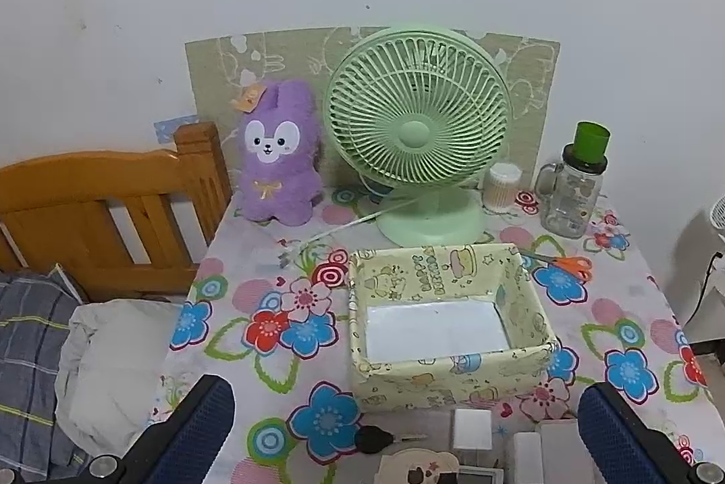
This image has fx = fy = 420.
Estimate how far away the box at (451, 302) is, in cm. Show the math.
True span ≈ 17.9 cm
Opposite edges: (448, 246), (457, 402)
Apparent span = sqrt((457 - 448)^2 + (402 - 246)^2) = 156 px
Distance from the camera = focal length * true span / apparent span = 420 * 17.9 / 156 = 48.2 cm
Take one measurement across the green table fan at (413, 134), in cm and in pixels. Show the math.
True span ≈ 21.5 cm
Opposite edges: (323, 113), (496, 155)
Apparent span = sqrt((496 - 323)^2 + (155 - 113)^2) = 178 px
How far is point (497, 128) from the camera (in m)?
0.451
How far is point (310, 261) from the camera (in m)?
0.602
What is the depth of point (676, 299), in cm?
104.5
